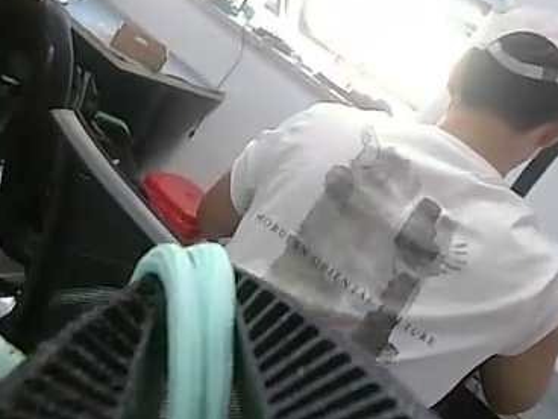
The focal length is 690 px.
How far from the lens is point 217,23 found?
228.6 centimetres

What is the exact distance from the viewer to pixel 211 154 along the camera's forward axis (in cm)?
228.4

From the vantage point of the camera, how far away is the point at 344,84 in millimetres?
2115

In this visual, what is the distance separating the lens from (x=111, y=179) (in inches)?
25.56

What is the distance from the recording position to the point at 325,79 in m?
2.131

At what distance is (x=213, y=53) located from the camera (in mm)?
2291

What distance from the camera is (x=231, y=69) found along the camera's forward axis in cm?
225.9

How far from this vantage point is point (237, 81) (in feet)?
7.388
